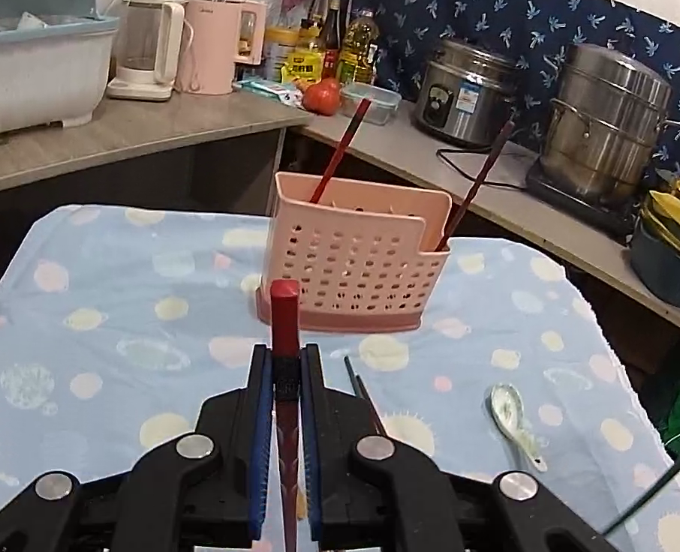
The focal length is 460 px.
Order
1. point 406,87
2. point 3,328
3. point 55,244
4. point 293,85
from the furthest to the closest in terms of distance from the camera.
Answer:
point 406,87 → point 293,85 → point 55,244 → point 3,328

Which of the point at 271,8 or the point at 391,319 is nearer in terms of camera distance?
the point at 391,319

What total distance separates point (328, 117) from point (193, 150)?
15.77 inches

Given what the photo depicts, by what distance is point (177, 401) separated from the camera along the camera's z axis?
370mm

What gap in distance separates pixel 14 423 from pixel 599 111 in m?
1.072

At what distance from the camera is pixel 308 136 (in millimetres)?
1106

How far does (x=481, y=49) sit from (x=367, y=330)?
88.8cm

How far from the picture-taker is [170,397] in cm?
37.1

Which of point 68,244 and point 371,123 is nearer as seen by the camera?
point 68,244

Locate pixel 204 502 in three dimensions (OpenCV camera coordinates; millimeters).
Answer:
(-21, 37, 67)

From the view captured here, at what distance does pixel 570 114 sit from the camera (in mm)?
869

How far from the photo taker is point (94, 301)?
435 mm

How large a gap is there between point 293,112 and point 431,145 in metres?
0.364

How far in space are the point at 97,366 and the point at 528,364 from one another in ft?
1.506

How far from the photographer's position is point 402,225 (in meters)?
0.427

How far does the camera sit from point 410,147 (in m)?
1.049

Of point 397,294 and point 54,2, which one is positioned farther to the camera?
point 54,2

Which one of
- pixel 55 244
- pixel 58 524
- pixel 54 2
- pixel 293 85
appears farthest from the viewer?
pixel 293 85

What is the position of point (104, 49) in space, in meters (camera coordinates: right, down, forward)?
(-0.376, -0.365, 0.612)

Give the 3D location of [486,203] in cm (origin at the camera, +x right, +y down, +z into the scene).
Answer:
(29.0, -13.7, 86.8)

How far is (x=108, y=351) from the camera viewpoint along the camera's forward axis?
1.283 feet

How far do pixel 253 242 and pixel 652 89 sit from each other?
2.833ft

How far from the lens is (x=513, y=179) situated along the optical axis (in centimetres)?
104.6
